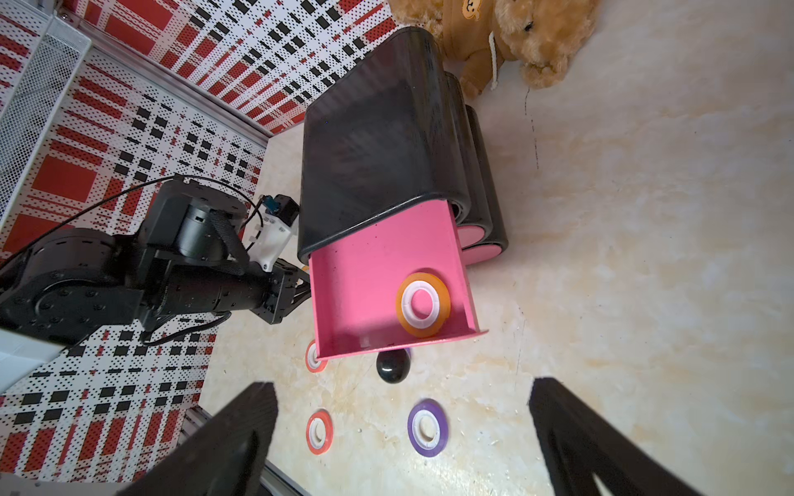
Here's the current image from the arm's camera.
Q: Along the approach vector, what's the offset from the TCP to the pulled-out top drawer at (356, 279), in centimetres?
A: Approximately 20.0 cm.
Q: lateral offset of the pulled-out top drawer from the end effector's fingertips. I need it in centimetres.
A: Left: 5.0 cm.
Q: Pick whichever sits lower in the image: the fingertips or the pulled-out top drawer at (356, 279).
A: The fingertips.
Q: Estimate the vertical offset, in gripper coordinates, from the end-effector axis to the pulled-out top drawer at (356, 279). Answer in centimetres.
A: Down: 8.5 cm.
